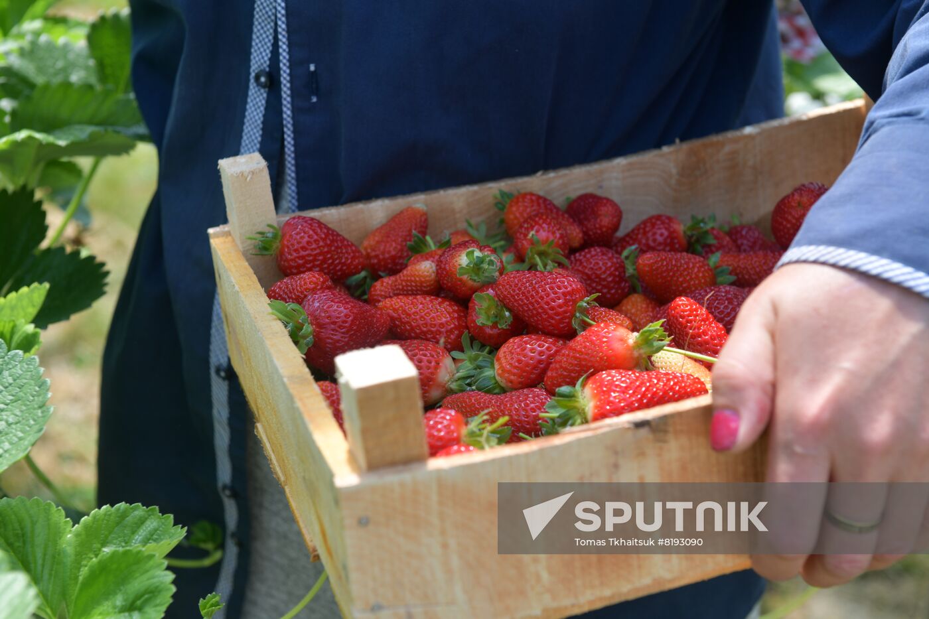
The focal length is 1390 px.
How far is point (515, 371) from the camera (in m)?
0.57
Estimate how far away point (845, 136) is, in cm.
74.6
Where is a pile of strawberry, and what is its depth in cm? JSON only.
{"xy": [527, 308], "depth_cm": 58.7}
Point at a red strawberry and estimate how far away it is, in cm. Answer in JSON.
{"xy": [618, 396], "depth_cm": 50.7}
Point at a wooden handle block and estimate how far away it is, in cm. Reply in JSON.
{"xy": [250, 208], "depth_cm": 61.2}
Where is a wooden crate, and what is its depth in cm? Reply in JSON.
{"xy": [455, 496], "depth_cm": 46.0}
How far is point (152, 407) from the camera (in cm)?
79.4
